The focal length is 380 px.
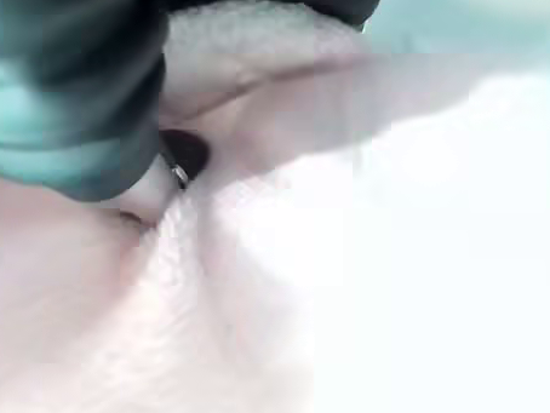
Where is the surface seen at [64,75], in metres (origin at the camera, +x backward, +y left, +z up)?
(-0.046, 0.027, 0.017)

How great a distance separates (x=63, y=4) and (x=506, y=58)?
13.9 cm

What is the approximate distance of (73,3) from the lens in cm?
4.3

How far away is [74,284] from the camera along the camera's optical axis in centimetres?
7.6

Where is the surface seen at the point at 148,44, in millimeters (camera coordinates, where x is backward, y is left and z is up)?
(-57, 20, 25)

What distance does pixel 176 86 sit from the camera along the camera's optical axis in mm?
81

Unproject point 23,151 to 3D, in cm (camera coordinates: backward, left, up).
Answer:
(-5.4, 3.9, 0.8)

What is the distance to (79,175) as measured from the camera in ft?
0.198

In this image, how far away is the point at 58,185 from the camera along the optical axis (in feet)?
0.205

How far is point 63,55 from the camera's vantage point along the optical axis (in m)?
0.044

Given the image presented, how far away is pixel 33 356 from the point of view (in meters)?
0.073

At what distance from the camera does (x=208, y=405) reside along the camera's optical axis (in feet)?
0.246

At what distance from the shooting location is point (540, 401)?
0.119 metres
